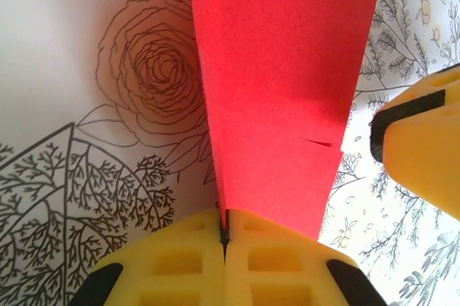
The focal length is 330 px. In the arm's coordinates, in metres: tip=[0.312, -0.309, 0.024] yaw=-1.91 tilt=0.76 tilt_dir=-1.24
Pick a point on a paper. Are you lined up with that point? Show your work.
Paper: pixel (283, 47)
Spot straight below the gripper: (208, 216)
Gap right in the image ≈ 0.028 m
Gap up in the image ≈ 0.053 m
Image right, in the arm's axes = (cos(yaw), sin(yaw)) = (cos(-1.91), sin(-1.91)) = (-0.333, -0.943)
Image up, in the arm's axes = (-sin(yaw), cos(yaw)) = (0.943, -0.333)
Move = gap right * image right + gap up * image up = 0.028 * (-0.333, -0.943) + 0.053 * (0.943, -0.333) = (0.041, -0.044) m
New position = tip + move = (0.312, -0.309) + (0.041, -0.044) = (0.353, -0.353) m
Distance to move = sqrt(0.041^2 + (-0.044)^2) = 0.060 m
Lined up (within 0.02 m)? 0.060 >= 0.02, so no
